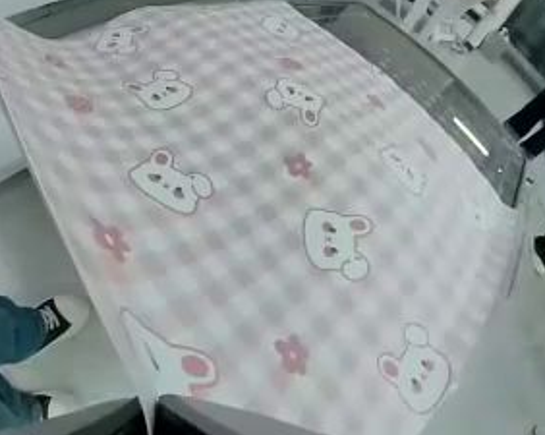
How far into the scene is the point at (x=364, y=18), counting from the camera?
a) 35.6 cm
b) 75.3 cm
b
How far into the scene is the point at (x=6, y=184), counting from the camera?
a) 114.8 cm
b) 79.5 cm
b
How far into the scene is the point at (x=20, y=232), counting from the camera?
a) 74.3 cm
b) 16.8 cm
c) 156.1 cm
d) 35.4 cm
a
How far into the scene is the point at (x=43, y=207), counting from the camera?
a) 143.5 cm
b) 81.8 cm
b
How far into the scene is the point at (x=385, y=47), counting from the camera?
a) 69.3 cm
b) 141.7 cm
a
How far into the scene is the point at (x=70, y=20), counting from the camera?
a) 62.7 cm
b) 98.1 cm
b
